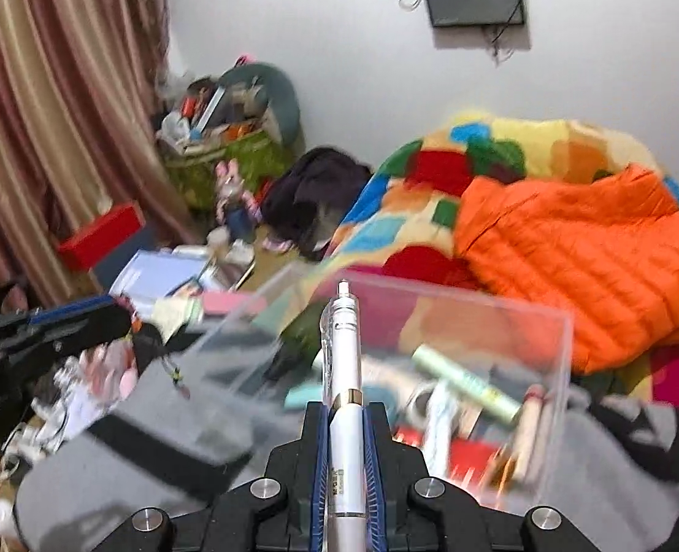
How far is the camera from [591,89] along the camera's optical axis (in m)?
1.20

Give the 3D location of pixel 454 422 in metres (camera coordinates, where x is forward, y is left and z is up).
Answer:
(0.232, -0.077, -0.097)

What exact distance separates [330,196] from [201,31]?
1659 mm

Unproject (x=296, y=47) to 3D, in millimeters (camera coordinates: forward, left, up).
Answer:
(1675, 214, 1173)

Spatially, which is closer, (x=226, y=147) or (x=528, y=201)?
(x=528, y=201)

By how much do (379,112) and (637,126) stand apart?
4.002 ft

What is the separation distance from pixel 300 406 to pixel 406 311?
0.12 m

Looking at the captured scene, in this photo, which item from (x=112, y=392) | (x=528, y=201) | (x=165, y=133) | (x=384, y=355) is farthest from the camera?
(x=165, y=133)

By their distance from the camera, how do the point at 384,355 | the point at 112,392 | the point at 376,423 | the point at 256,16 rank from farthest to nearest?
1. the point at 256,16
2. the point at 112,392
3. the point at 384,355
4. the point at 376,423

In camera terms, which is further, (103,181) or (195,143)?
(195,143)

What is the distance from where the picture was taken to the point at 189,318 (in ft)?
2.69

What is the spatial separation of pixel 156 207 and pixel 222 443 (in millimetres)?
1814

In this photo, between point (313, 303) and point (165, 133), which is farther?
point (165, 133)

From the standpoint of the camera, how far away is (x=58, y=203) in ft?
4.68

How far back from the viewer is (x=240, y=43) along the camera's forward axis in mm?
1760

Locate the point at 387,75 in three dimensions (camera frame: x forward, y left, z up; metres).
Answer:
(1.601, -0.224, 0.952)

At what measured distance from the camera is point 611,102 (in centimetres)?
118.1

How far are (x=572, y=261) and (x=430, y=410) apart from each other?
37.1cm

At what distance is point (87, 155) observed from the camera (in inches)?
58.23

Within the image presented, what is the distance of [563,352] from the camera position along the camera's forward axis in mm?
215

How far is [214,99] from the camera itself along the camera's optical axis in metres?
1.76

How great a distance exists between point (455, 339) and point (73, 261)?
1148 millimetres

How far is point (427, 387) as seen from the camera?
0.25 m
